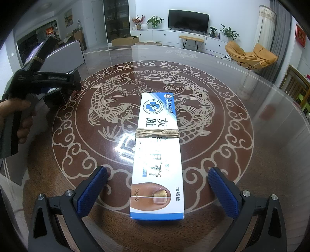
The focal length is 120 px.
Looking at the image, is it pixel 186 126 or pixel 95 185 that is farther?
pixel 186 126

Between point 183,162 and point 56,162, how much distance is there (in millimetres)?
156

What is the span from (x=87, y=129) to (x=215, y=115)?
17.7 centimetres

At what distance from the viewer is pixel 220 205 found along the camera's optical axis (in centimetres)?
8.7

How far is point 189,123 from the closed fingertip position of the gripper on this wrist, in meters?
0.064

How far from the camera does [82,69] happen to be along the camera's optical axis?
287 millimetres

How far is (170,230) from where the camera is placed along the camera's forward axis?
0.077m

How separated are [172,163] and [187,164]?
0.105 ft

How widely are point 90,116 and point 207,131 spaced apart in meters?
0.163

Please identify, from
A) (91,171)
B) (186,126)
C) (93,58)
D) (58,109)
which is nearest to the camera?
(91,171)

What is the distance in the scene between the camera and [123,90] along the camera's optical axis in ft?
0.617

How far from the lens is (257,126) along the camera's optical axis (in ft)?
0.463

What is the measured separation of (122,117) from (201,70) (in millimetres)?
217

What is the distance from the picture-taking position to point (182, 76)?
8.48 inches

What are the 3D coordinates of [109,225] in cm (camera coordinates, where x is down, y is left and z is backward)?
(8.3, 4.3, -7.7)

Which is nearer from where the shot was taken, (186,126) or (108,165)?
(108,165)

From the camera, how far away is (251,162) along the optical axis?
0.109 metres

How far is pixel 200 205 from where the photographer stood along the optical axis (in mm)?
88

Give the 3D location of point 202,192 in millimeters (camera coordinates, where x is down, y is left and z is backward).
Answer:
(55, -42, -97)

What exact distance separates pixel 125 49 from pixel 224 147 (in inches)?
18.57

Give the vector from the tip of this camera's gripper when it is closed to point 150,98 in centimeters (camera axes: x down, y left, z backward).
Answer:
(-7.6, 0.8, -0.1)

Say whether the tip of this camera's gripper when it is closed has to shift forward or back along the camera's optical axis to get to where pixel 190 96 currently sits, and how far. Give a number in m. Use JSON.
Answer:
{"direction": "forward", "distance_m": 0.045}

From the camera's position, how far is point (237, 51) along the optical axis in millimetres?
1200

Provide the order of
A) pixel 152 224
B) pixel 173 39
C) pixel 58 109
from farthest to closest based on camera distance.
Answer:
pixel 173 39, pixel 58 109, pixel 152 224

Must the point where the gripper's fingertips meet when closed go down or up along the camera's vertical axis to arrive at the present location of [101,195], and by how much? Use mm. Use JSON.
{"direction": "down", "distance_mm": 23}

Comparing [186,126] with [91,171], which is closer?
[91,171]

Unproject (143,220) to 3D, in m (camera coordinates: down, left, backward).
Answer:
(0.060, 0.009, -0.067)
